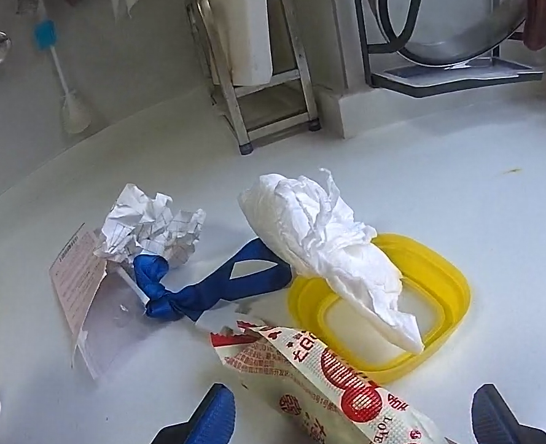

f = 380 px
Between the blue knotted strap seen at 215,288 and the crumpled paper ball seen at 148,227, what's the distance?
2.6 in
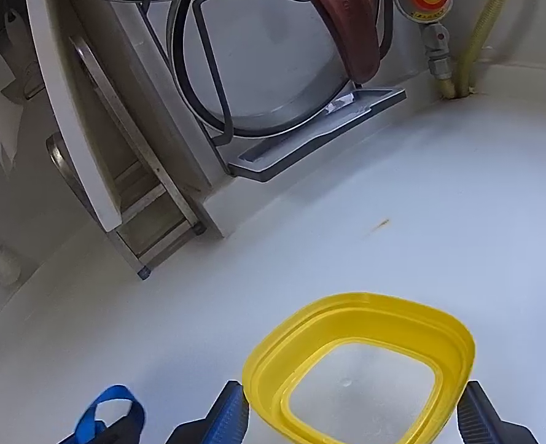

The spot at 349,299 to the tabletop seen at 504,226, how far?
5.0 in
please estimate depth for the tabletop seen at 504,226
7.8 in
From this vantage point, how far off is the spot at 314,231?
11.1 in
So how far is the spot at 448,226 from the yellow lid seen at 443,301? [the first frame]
2.5 in
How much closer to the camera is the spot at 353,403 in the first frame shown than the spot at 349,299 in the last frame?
1.7 in
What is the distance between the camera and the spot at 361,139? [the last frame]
14.8 in
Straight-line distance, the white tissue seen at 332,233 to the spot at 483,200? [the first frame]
5.3 in
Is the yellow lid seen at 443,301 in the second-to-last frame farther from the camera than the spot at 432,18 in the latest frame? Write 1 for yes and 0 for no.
0
